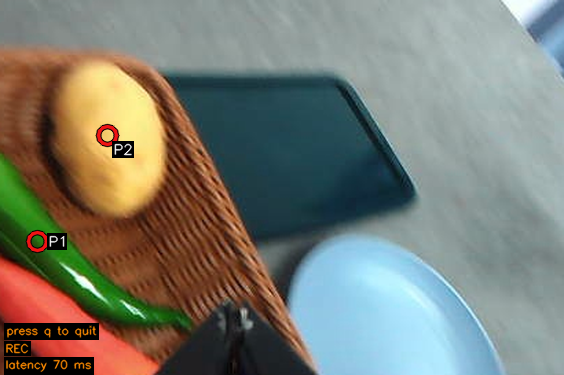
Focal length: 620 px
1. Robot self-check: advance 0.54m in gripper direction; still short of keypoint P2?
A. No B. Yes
A
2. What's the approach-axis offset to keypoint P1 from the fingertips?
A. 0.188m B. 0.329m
A
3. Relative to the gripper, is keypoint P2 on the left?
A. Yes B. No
A
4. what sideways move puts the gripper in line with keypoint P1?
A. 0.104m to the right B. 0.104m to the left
B
